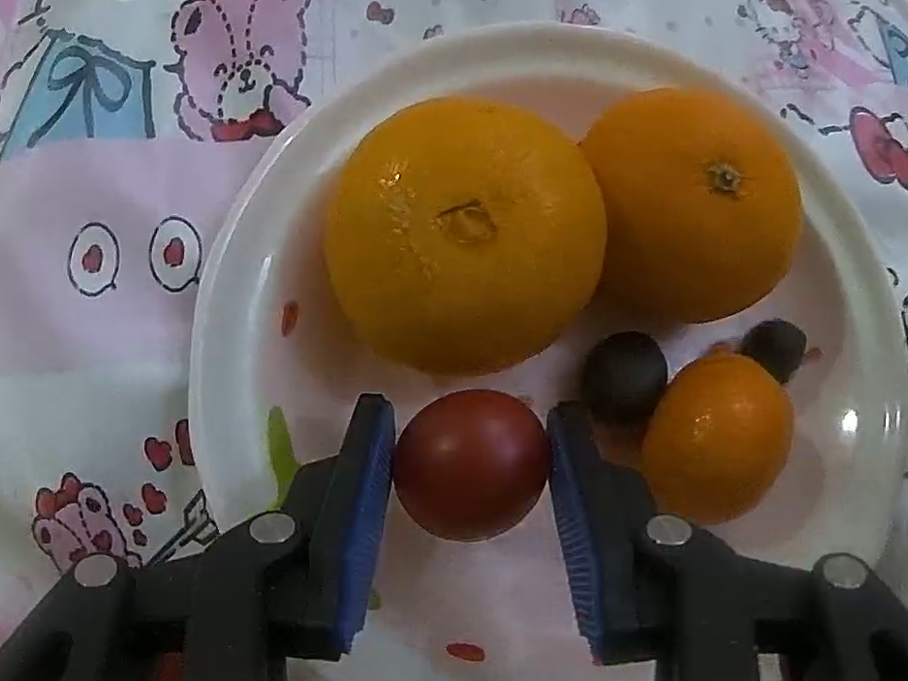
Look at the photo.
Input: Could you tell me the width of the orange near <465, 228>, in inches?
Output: 2.4 inches
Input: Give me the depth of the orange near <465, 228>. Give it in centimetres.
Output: 11.2 centimetres
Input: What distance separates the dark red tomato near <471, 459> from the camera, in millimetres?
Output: 109 millimetres
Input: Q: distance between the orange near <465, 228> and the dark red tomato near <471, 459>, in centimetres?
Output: 4.4 centimetres
